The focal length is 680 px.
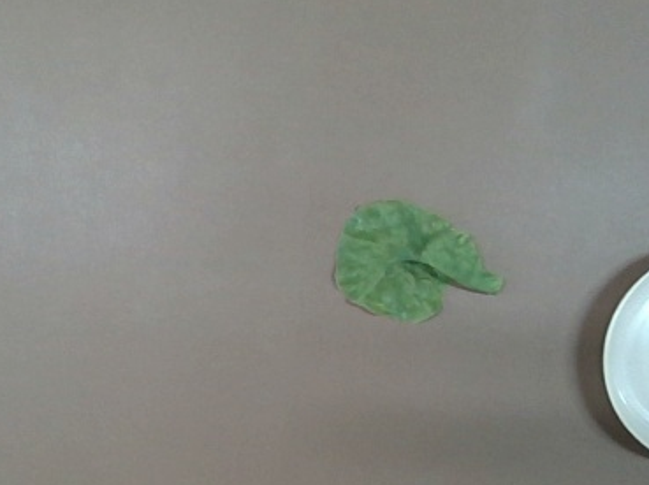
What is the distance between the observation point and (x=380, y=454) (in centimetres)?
63.2

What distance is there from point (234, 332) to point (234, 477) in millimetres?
137

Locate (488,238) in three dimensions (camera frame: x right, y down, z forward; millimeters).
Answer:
(146, -2, 643)

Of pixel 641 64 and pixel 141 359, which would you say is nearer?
pixel 141 359

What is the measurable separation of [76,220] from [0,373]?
161 mm

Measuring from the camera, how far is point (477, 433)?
2.102 feet

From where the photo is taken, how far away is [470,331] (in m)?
0.64

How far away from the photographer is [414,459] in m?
0.64

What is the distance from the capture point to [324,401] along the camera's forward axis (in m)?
0.63

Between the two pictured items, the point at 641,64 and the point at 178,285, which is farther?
the point at 641,64

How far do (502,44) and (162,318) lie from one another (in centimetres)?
39.1

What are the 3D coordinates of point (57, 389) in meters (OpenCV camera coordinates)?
(-0.250, 0.137, 0.604)

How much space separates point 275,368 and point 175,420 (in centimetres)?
10.6

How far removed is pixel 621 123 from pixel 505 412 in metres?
0.28

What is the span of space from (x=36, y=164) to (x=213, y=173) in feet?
0.54

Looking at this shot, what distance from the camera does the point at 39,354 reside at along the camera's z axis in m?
0.60

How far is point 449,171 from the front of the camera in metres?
0.64

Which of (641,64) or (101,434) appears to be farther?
(641,64)

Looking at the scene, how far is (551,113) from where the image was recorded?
649 mm

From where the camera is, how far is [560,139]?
0.65 meters

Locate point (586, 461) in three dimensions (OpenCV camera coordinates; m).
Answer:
(0.242, 0.205, 0.650)
